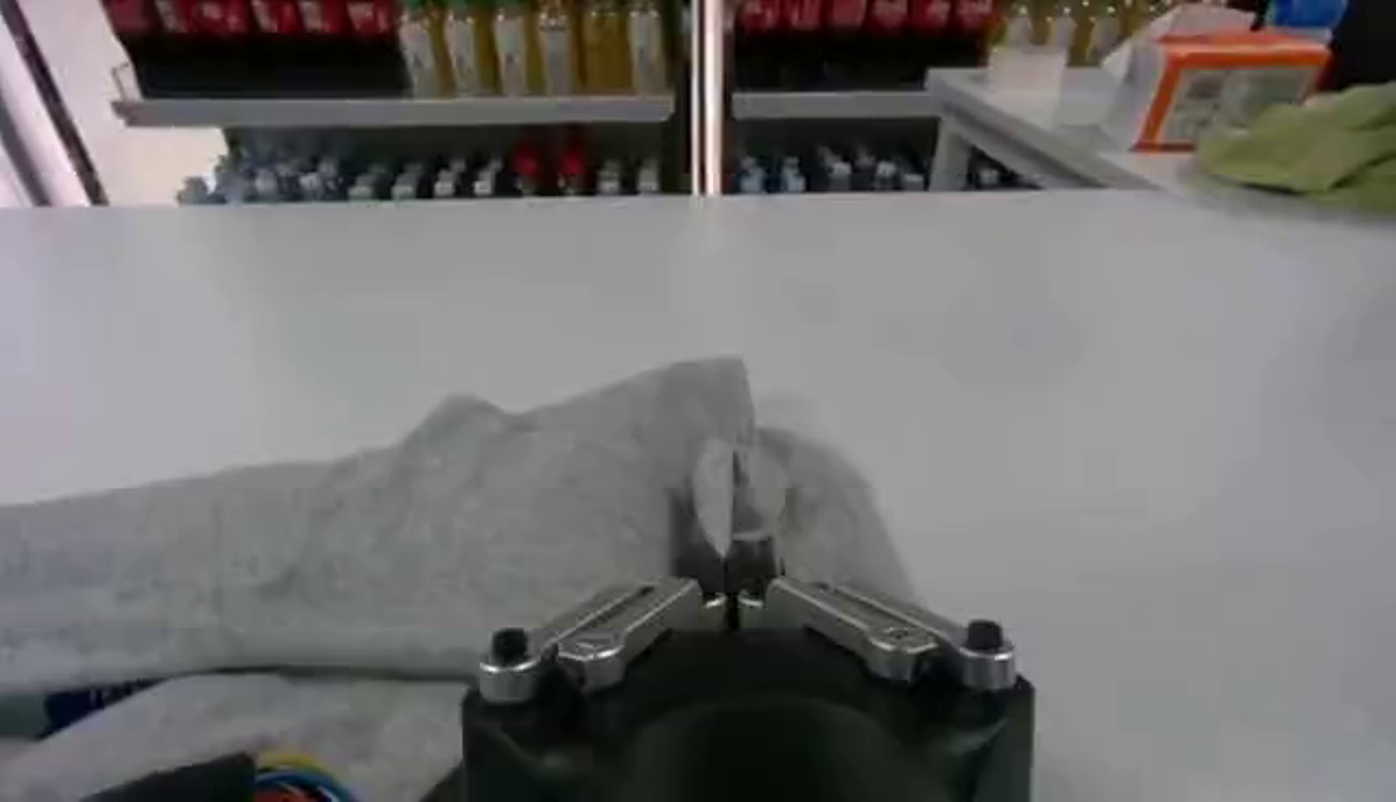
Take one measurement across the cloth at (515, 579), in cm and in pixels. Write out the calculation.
True span ~ 25.2 cm
Opposite edges: (66, 688), (869, 494)
Apparent span = sqrt((869 - 66)**2 + (688 - 494)**2) = 826 px
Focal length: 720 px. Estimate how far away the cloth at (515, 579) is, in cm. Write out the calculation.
Distance = focal length * true span / apparent span = 720 * 25.2 / 826 = 22.0 cm
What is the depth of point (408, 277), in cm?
42.0
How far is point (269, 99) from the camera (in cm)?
113.1
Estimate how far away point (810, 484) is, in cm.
26.5
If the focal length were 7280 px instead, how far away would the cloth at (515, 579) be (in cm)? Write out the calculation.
Distance = focal length * true span / apparent span = 7280 * 25.2 / 826 = 222.1 cm
